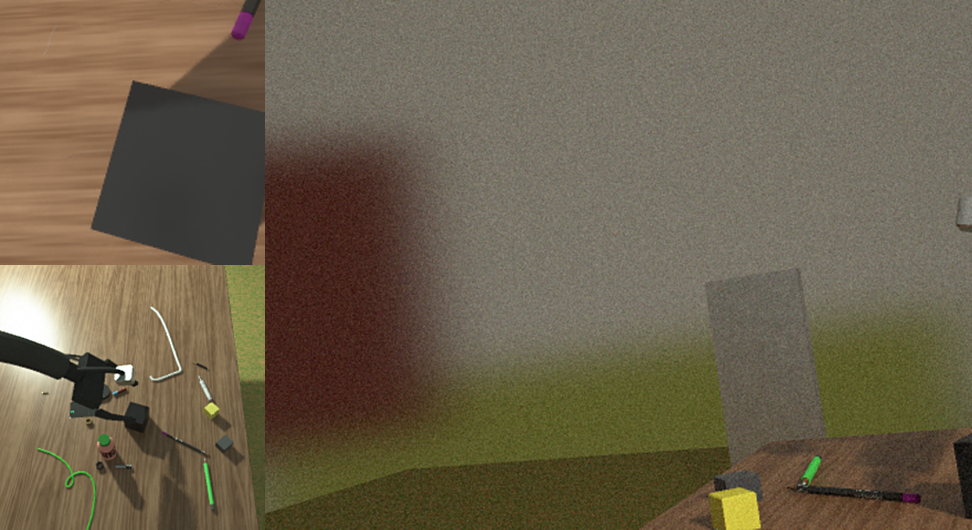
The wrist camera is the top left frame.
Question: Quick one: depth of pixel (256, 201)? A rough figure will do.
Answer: about 0.15 m

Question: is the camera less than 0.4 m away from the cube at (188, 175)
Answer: yep

